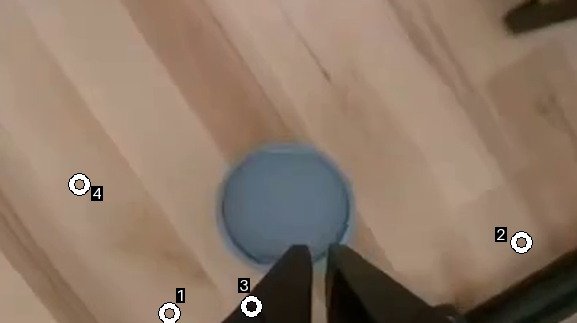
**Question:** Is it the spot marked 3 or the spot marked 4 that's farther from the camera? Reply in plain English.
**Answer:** The spot marked 4, it's more distant.

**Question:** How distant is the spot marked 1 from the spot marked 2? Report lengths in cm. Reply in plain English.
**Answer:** Approximately 21.3 cm.

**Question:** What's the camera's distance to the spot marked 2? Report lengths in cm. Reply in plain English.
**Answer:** Close to 28.3 cm.

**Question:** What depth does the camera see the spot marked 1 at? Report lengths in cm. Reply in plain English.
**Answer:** Depth: 27.4 cm.

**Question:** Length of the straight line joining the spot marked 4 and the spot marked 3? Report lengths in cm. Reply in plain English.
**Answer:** They're about 21.3 cm apart.

